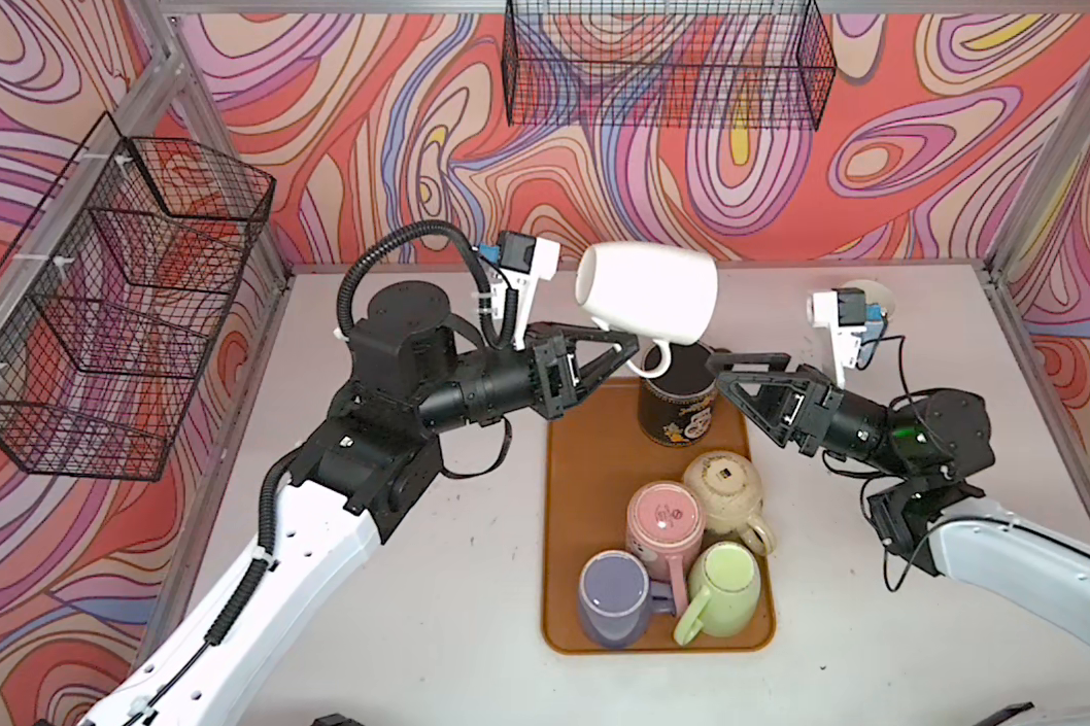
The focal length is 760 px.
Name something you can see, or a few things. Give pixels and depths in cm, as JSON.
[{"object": "pink mug", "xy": [666, 518], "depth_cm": 83.1}, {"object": "purple mug", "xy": [616, 590], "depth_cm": 81.2}, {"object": "beige speckled mug", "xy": [728, 486], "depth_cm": 88.2}]
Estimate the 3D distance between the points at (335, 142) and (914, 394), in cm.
85.6
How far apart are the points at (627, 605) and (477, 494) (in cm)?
27.0
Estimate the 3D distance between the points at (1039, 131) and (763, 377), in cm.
73.8
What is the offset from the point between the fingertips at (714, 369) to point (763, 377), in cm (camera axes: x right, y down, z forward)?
3.5, 0.5, -4.6
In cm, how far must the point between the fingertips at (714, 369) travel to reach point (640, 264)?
12.7
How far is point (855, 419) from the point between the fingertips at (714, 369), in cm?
13.1
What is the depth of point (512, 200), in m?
1.175
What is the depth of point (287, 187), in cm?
114.7
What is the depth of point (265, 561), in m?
0.464
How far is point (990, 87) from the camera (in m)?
1.030
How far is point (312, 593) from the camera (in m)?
0.478
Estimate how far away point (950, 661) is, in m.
0.844
